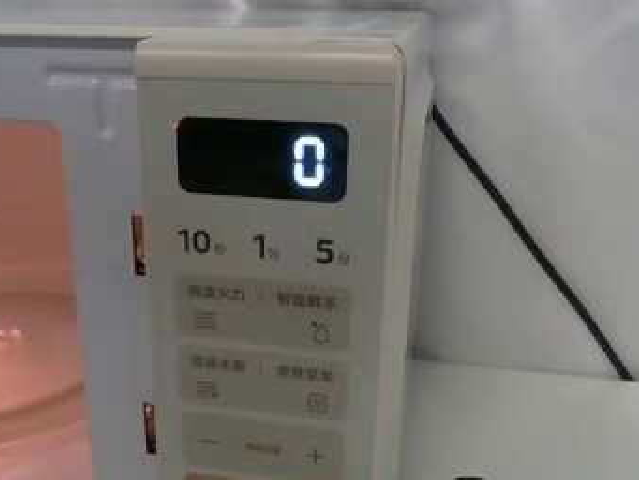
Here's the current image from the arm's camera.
- In this picture, how far from the camera is point (632, 462)? I need it in centimeters. Digits only.
= 45.9
- Tell me how far into the scene point (253, 105) sits, measured from the camera. I need it in centimeters. Digits only.
= 21.8
- Looking at this photo, what's the depth of point (445, 158)? I need it in centimeters. Digits only.
= 51.8
- Point (469, 456) farther than point (250, 381) by? I need it in centimeters. Digits only.
= 20.9
- Looking at this photo, what's the depth of point (368, 165)? I need it in centimeters. Digits only.
= 21.9
- So is point (553, 15) further from the camera than 100 cm, would you say? (yes/no)
= no
- Find the distance between point (553, 15) and point (253, 105). I need it in centimeters. Digits only.
= 31.9
